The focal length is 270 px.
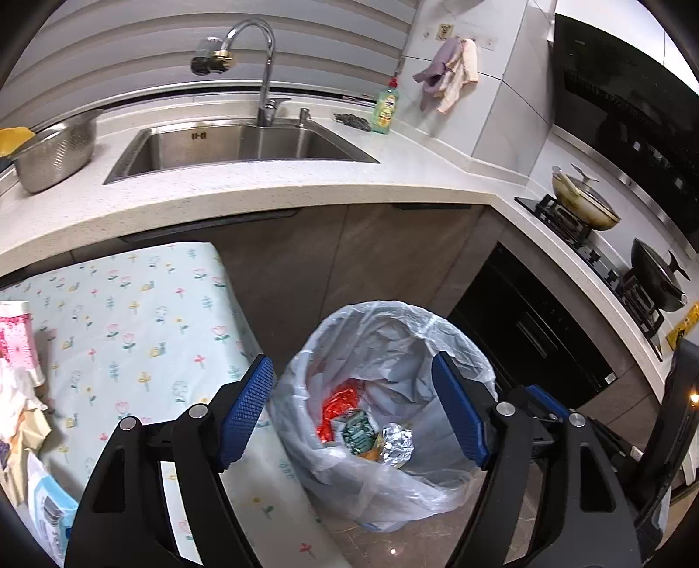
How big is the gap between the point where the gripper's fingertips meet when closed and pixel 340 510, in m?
0.17

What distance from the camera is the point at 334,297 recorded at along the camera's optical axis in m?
0.68

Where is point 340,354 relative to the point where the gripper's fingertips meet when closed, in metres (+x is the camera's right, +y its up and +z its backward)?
(-0.014, -0.064, -0.241)

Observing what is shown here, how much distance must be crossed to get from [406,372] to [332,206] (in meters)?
0.31

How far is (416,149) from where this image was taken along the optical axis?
81.6cm

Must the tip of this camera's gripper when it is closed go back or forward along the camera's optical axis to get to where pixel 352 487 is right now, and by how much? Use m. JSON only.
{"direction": "forward", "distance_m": 0.044}

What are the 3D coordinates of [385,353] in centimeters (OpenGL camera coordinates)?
(5.3, -10.5, -39.8)

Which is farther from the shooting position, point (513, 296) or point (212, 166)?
point (513, 296)

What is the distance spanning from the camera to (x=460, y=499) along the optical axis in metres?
0.17

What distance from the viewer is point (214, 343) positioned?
0.797ft

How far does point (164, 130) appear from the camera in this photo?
21.41 inches

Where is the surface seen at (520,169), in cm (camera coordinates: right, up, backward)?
(76.2, 51.4, -95.4)

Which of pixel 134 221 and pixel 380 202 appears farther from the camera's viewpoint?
pixel 380 202

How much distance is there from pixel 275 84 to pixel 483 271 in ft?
3.16

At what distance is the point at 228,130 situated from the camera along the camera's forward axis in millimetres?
653

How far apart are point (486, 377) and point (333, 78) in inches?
41.26

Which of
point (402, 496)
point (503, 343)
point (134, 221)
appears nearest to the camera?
point (402, 496)

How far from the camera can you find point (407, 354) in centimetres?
38.9

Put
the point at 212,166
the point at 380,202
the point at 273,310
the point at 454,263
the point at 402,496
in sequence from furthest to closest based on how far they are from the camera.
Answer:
the point at 454,263 > the point at 273,310 > the point at 380,202 > the point at 212,166 > the point at 402,496

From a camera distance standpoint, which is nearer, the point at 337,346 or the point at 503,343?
the point at 337,346

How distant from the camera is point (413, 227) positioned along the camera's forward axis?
642 mm

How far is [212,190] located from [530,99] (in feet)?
3.57

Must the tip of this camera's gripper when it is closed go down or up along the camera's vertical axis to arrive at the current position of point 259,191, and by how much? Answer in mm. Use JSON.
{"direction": "up", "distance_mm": 170}

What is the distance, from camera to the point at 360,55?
0.75 meters

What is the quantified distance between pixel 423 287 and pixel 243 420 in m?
0.89

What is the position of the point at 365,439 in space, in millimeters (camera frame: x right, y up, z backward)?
(23, -244, -371)

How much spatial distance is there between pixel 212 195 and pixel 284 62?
72.0cm
